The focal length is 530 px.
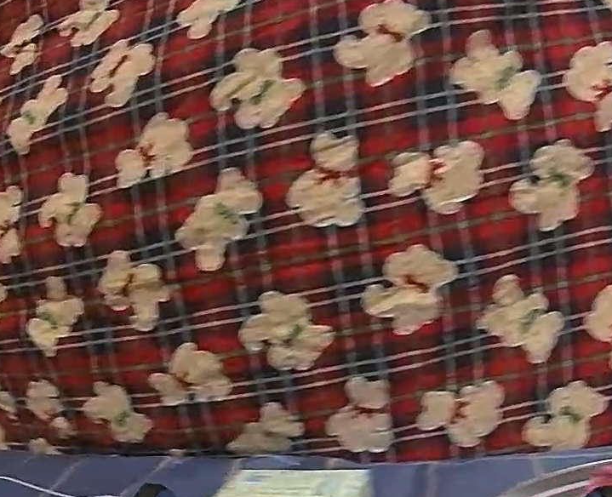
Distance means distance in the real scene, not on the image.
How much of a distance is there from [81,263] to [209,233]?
138 millimetres

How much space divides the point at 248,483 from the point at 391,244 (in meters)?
0.219

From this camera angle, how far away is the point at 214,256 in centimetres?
44.6

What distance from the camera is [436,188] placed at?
1.355 ft

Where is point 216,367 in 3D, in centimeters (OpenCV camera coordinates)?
(-8.1, 10.4, 45.7)

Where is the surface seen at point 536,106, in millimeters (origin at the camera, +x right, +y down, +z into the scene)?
(186, -125, 396)

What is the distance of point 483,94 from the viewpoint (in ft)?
1.329

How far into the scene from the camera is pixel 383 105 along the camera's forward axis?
414 millimetres

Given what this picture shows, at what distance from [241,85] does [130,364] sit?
27.3 centimetres

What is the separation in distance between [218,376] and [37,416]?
9.81 inches

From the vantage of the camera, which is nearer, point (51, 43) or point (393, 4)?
point (393, 4)

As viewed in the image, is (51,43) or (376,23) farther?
(51,43)

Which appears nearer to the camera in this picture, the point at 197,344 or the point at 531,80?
the point at 531,80

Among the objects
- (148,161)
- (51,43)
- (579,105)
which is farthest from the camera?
(51,43)

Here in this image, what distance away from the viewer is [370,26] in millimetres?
408

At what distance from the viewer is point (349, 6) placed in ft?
1.346

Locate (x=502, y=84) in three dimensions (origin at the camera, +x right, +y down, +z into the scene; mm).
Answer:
(158, -143, 402)

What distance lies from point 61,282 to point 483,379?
410mm

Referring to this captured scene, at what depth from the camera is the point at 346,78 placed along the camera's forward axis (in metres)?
0.415

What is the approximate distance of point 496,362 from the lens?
0.421m

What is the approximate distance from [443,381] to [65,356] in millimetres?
372

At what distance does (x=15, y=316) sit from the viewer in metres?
0.500

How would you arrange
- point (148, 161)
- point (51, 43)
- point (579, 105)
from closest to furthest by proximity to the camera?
point (579, 105) → point (148, 161) → point (51, 43)
